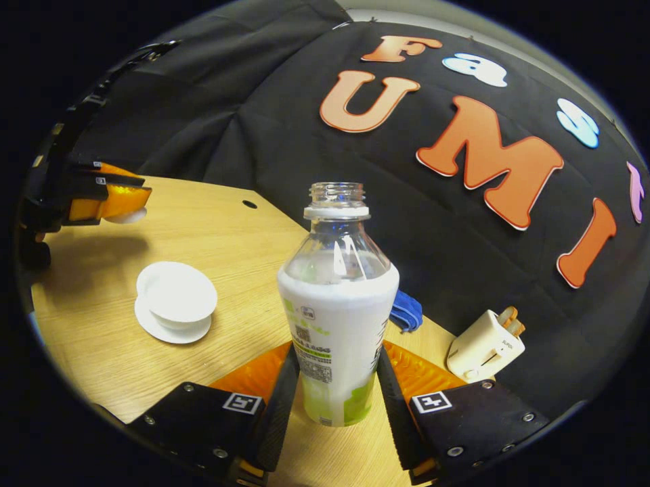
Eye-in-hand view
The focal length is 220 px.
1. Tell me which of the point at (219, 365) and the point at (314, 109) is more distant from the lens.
the point at (314, 109)
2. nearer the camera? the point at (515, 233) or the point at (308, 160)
the point at (515, 233)
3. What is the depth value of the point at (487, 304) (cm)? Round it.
42 cm
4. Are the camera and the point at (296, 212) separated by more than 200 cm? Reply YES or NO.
NO
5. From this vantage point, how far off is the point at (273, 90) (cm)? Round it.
60 cm
